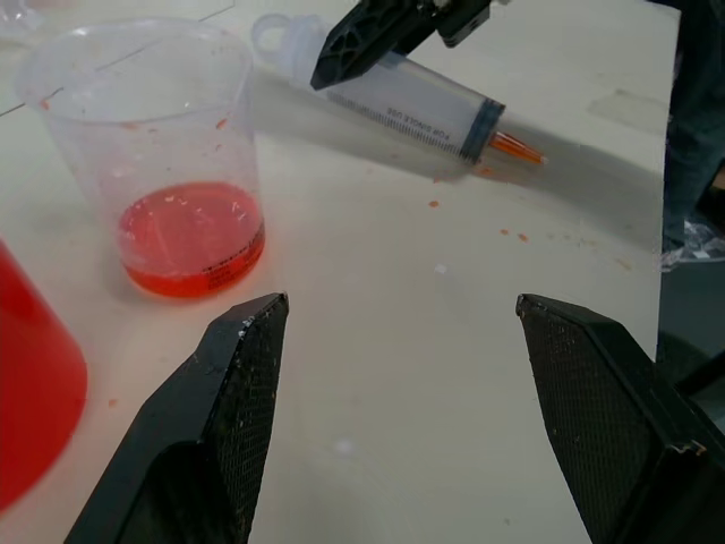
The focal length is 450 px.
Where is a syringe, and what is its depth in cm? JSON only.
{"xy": [409, 99], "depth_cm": 26.7}
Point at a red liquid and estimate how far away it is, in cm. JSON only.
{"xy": [59, 396], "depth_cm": 14.6}
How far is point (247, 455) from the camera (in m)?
0.07
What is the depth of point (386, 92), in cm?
26.9
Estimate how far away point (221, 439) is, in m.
0.06
